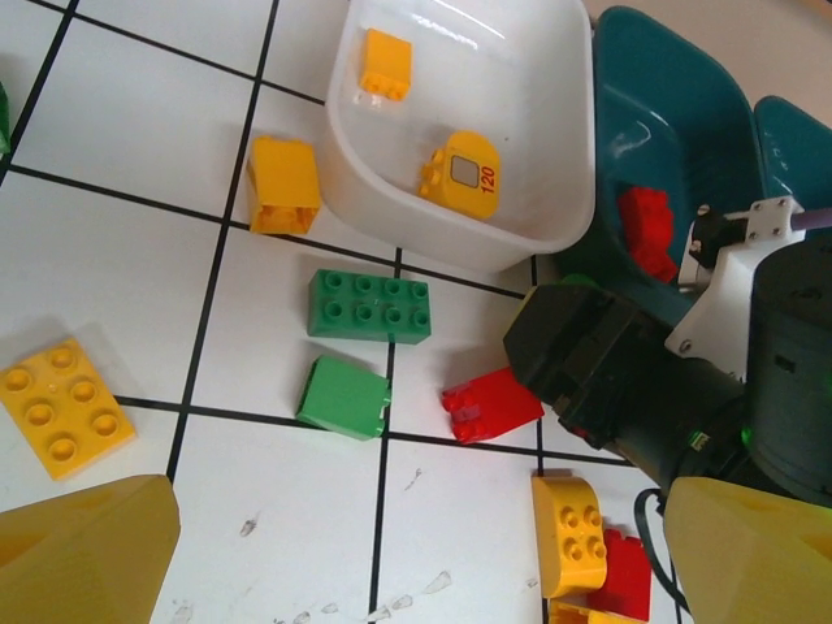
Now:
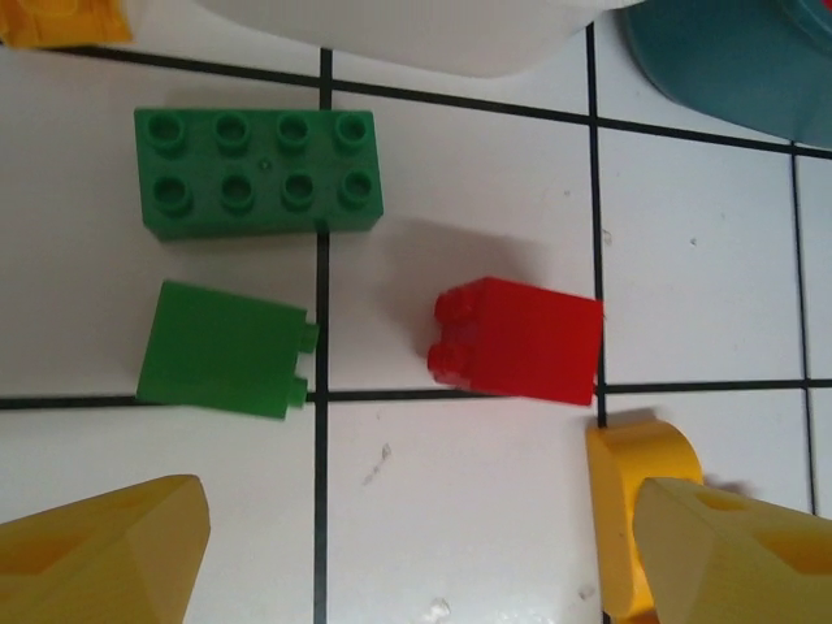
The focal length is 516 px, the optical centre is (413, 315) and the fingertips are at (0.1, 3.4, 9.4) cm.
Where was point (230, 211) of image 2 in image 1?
[360, 322]
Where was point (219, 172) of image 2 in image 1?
[357, 303]
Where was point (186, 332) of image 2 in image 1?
[330, 383]
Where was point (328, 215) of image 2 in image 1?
[405, 331]
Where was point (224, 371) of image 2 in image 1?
[345, 408]
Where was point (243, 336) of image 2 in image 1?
[357, 390]
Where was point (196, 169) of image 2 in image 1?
[347, 300]
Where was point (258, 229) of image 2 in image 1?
[369, 334]
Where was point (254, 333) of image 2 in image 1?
[362, 389]
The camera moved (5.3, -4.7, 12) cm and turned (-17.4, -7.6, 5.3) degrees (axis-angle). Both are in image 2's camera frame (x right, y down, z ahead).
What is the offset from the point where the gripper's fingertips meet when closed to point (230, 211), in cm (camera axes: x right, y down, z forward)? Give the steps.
In image 1: (360, 322)
Lens distortion: small
With the camera's turn undone = (360, 322) rotated by (17.4, 7.6, -5.3) degrees = (422, 163)
Parallax in x = 422 - 230 = 192 px
Pixels from centre = 422 - 413 = 9 px
Depth = (focal length · move right - pixels from centre · move ahead) / parallax = (516 · 5.3 - 9 · 12) / 192 = (2734.8 - 108) / 192 = 2626.8 / 192 = 13.7 cm
Right of the camera = (x - centre x) · depth / focal length = (230 - 413) · 13.7 / 516 = -4.9 cm
Down from the camera = (y - centre y) · depth / focal length = (211 - 315) · 13.7 / 516 = -2.8 cm
Offset = (right, down, depth) - fingertips = (-4.9, -2.8, 13.7) - (0.1, 3.4, 9.4) = (-5.0, -6.2, 4.3) cm
Between the fingers? no
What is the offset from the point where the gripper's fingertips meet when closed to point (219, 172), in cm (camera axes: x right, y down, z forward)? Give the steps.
In image 1: (357, 303)
Lens distortion: small
With the camera's turn undone = (357, 303) rotated by (17.4, 7.6, -5.3) degrees = (416, 143)
Parallax in x = 416 - 219 = 197 px
Pixels from centre = 416 - 413 = 3 px
Depth = (focal length · move right - pixels from centre · move ahead) / parallax = (516 · 5.3 - 3 · 12) / 197 = (2734.8 - 36) / 197 = 2698.8 / 197 = 13.7 cm
Right of the camera = (x - centre x) · depth / focal length = (219 - 413) · 13.7 / 516 = -5.2 cm
Down from the camera = (y - centre y) · depth / focal length = (172 - 315) · 13.7 / 516 = -3.8 cm
Offset = (right, down, depth) - fingertips = (-5.2, -3.8, 13.7) - (0.1, 3.4, 9.4) = (-5.3, -7.2, 4.3) cm
Between the fingers? no
